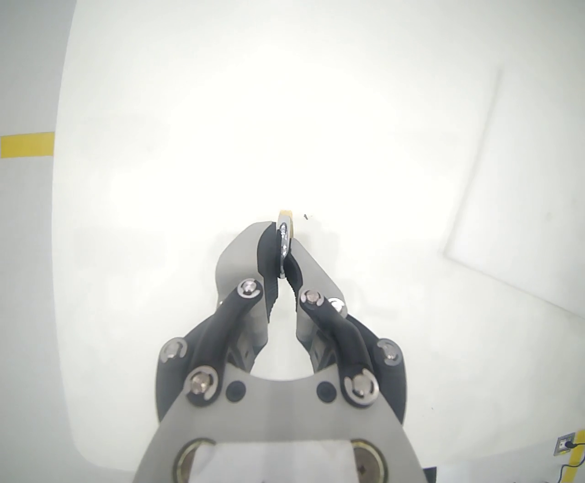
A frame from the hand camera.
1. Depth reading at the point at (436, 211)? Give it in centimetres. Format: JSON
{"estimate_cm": 19.0}
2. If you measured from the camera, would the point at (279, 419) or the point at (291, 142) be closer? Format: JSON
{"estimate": "point at (279, 419)"}
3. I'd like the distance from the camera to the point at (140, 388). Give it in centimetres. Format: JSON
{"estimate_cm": 18.9}
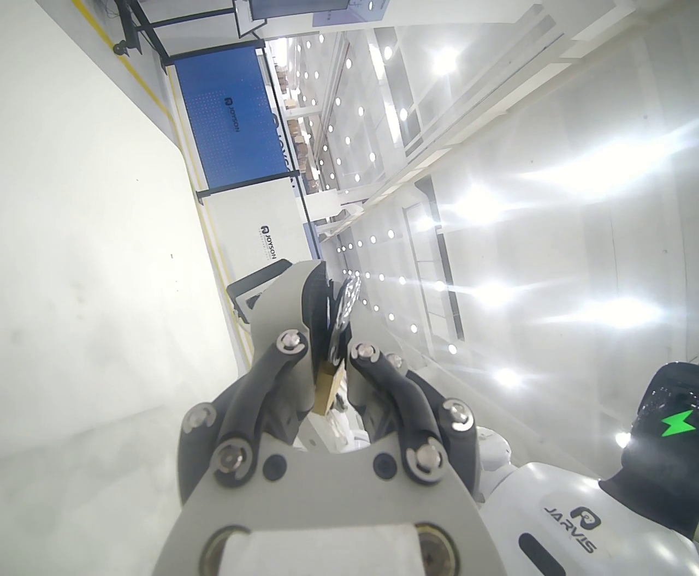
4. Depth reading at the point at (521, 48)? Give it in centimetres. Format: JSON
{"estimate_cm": 272.1}
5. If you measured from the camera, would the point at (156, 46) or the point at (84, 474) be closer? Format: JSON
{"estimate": "point at (84, 474)"}
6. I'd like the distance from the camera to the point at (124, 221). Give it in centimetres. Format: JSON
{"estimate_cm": 33.3}
